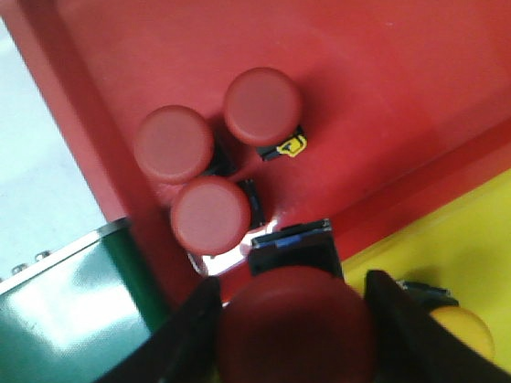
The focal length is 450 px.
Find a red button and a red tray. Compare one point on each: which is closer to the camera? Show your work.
Red button: pixel (298, 338), depth: about 9.3 cm
Red tray: pixel (411, 79), depth: about 29.1 cm
Comparison: 9.3 < 29.1
Closer: red button
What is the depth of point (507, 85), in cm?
28.9
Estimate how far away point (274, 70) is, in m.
0.219
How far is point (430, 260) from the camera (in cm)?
28.9
